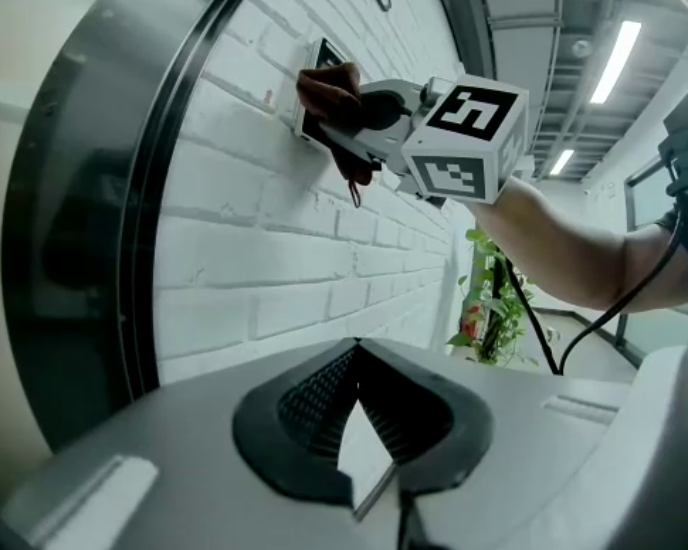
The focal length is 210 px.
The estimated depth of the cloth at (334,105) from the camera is 0.160 m.
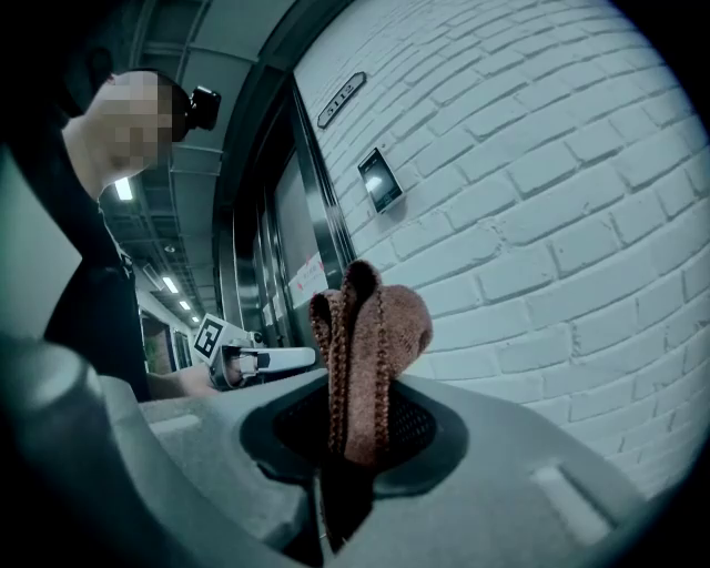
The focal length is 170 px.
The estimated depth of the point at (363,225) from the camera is 0.406 m.
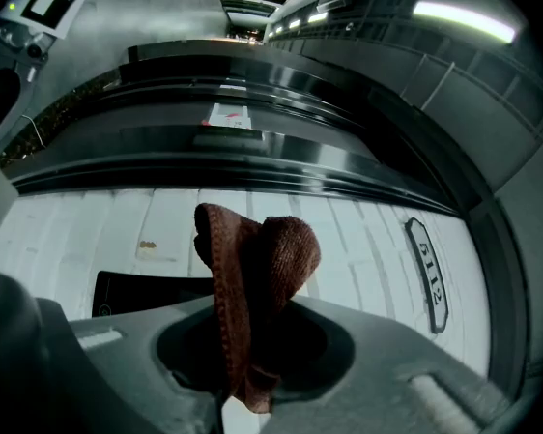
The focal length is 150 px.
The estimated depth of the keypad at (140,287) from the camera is 0.086 m.
